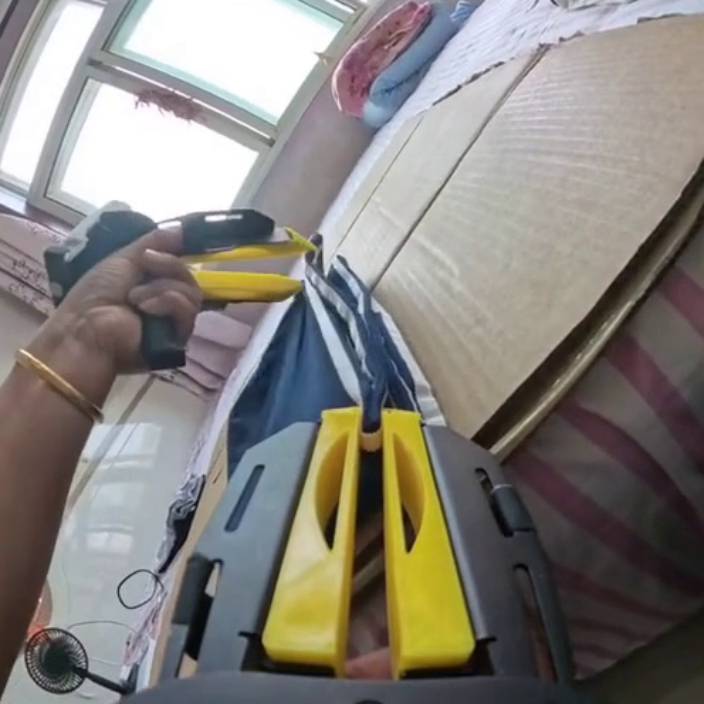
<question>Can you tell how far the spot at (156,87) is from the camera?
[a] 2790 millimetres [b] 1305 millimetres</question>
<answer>[a]</answer>
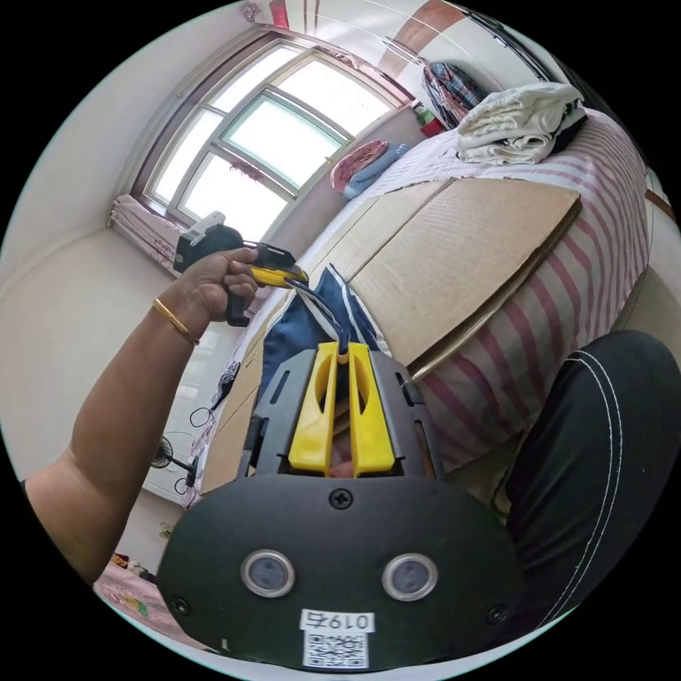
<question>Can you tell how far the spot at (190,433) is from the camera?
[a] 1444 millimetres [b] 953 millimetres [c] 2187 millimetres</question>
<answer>[a]</answer>
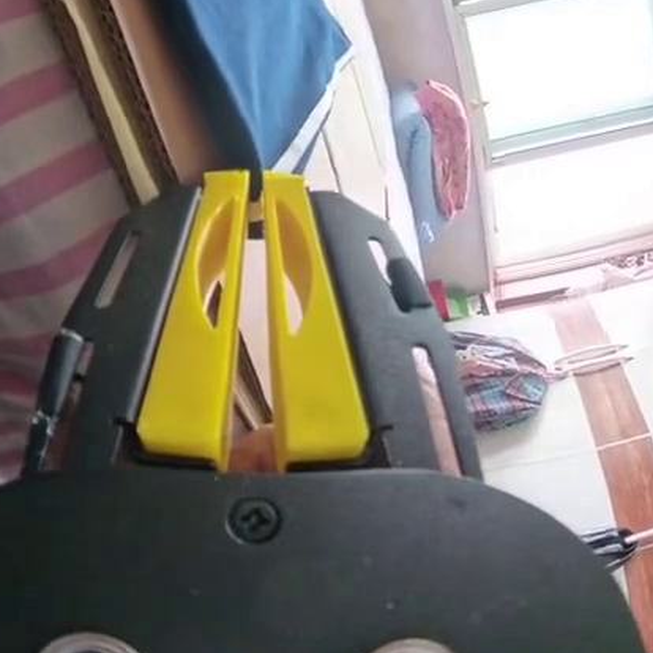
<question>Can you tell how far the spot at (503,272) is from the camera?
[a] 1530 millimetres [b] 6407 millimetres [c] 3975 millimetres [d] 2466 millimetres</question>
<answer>[c]</answer>
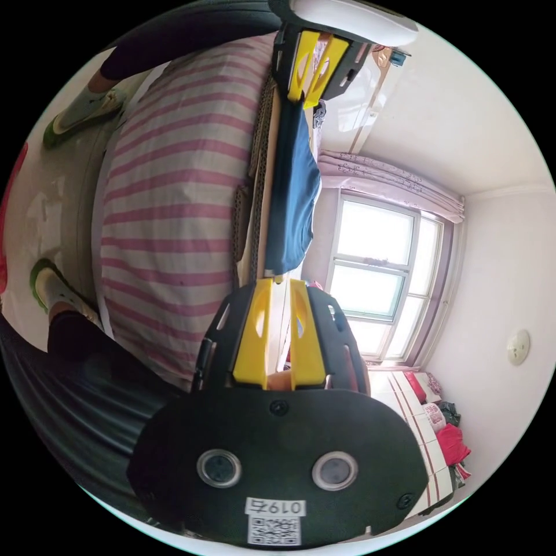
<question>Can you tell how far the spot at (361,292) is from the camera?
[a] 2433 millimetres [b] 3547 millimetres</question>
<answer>[b]</answer>
